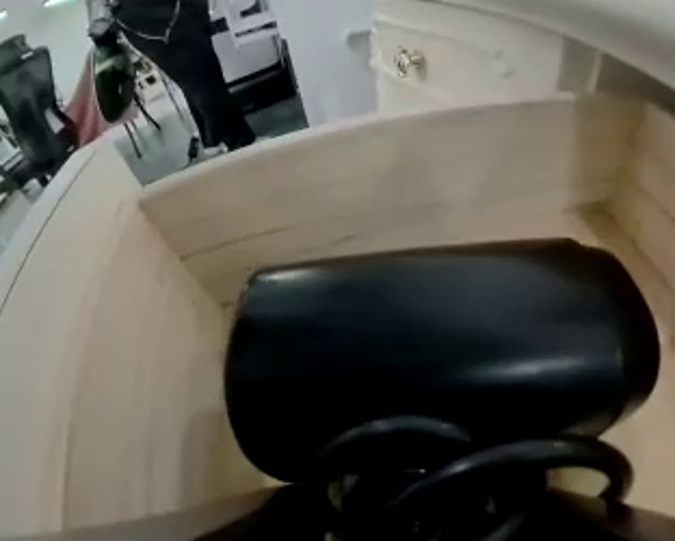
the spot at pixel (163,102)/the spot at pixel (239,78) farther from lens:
The spot at pixel (163,102).
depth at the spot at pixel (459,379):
66 mm.
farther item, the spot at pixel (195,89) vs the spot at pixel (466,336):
The spot at pixel (195,89).
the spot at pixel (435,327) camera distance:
70 mm.
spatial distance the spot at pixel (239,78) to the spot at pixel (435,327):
2390 mm.
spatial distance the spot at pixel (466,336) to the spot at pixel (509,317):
11 mm.
